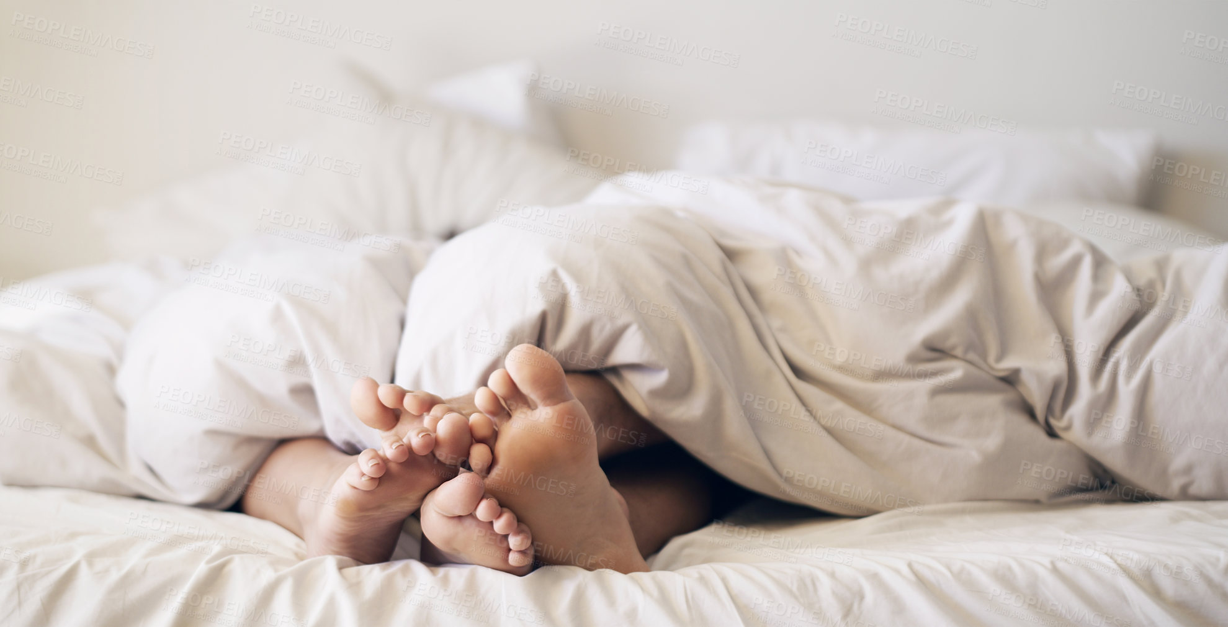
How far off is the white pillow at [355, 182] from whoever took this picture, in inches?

About 50.0 inches from the camera.

